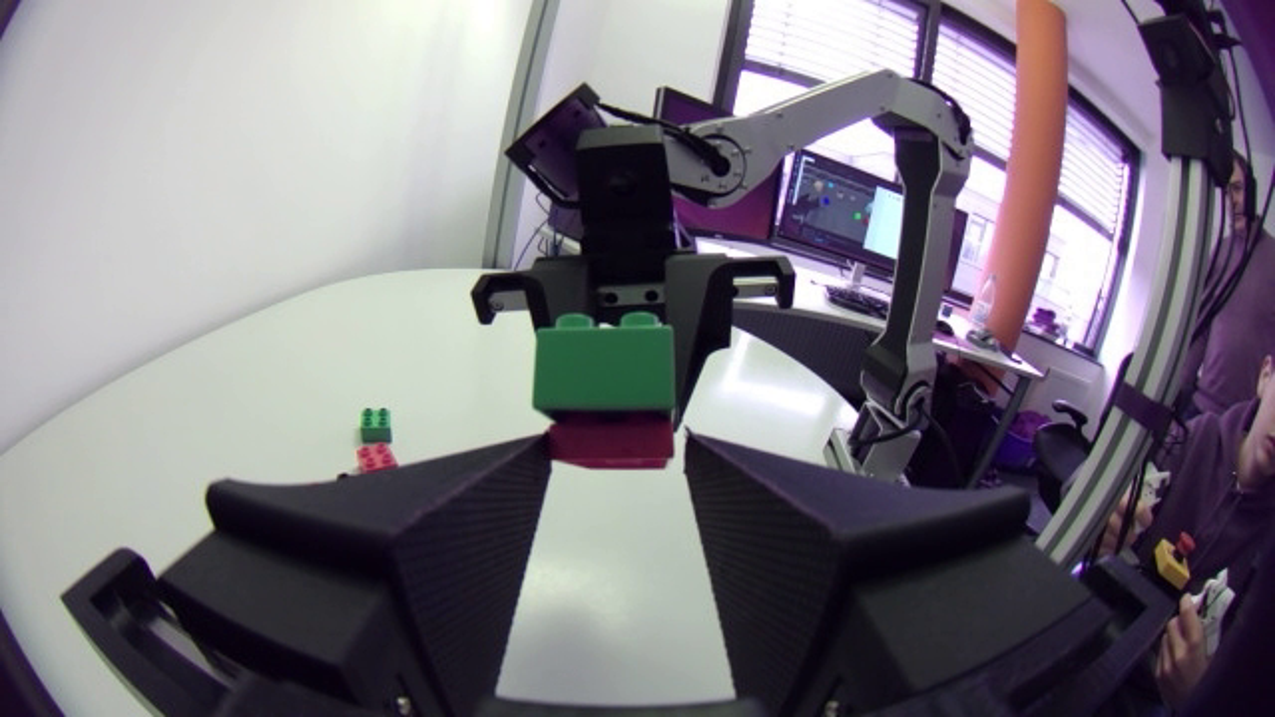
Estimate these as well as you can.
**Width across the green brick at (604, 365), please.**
1.8 cm

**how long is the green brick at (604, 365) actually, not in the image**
3.0 cm

